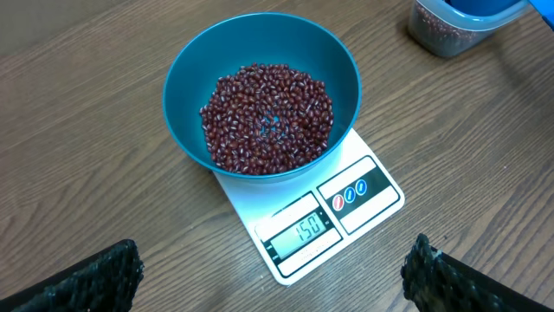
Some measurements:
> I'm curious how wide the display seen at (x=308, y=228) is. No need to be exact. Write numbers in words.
Two centimetres
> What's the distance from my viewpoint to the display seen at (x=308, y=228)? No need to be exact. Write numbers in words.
Twenty-seven centimetres
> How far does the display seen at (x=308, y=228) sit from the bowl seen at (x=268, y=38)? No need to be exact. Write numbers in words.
Nineteen centimetres
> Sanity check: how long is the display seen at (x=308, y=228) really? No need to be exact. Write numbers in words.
Five centimetres
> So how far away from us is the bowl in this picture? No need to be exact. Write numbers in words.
Twenty-nine centimetres
